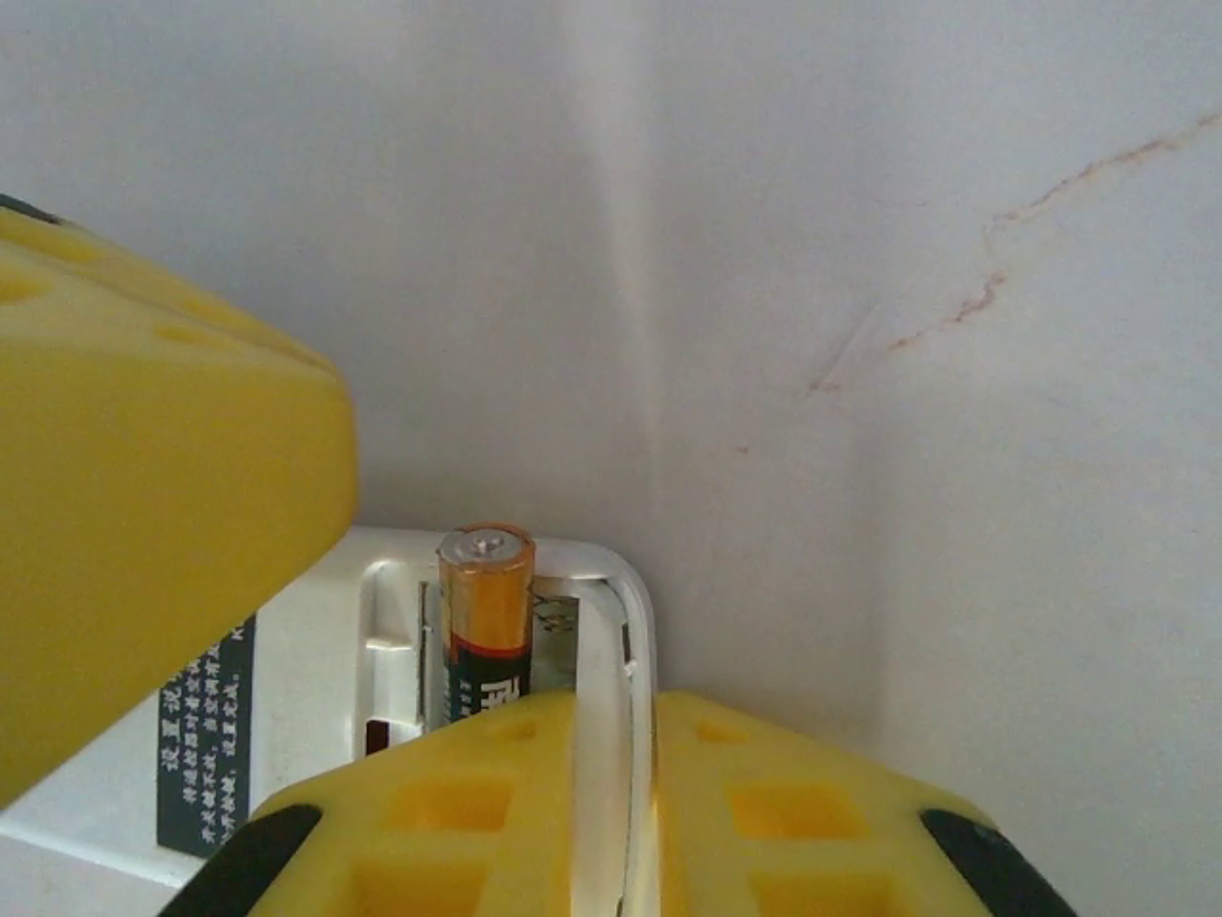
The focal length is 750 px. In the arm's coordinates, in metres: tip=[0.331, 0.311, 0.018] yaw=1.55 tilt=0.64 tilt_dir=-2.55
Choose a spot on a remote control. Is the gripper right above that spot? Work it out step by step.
Remote control: pixel (287, 707)
Going straight down, the gripper lands at: (618, 726)
Error right in the image ~ -0.038 m
Error up in the image ~ 0.001 m
Image right, in the arm's axes = (cos(yaw), sin(yaw)) = (cos(1.55), sin(1.55)) = (0.021, 1.000)
Image up, in the arm's axes = (-sin(yaw), cos(yaw)) = (-1.000, 0.021)
Move = error right * image right + error up * image up = -0.038 * (0.021, 1.000) + 0.001 * (-1.000, 0.021) = (-0.002, -0.038) m
Target = tip + move = (0.331, 0.311) + (-0.002, -0.038) = (0.329, 0.273) m
Length of the move = sqrt((-0.002)**2 + (-0.038)**2) = 0.038 m
Lined up (within 0.02 m)? 0.038 >= 0.02, so no
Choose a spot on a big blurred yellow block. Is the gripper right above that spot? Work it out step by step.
Big blurred yellow block: pixel (153, 516)
Going straight down, the gripper lands at: (618, 726)
Error right in the image ~ -0.011 m
Error up in the image ~ 0.027 m
Image right, in the arm's axes = (cos(yaw), sin(yaw)) = (cos(1.55), sin(1.55)) = (0.021, 1.000)
Image up, in the arm's axes = (-sin(yaw), cos(yaw)) = (-1.000, 0.021)
Move = error right * image right + error up * image up = -0.011 * (0.021, 1.000) + 0.027 * (-1.000, 0.021) = (-0.027, -0.010) m
Target = tip + move = (0.331, 0.311) + (-0.027, -0.010) = (0.304, 0.301) m
Length of the move = sqrt((-0.027)**2 + (-0.010)**2) = 0.029 m
Lined up (within 0.02 m)? 0.029 >= 0.02, so no
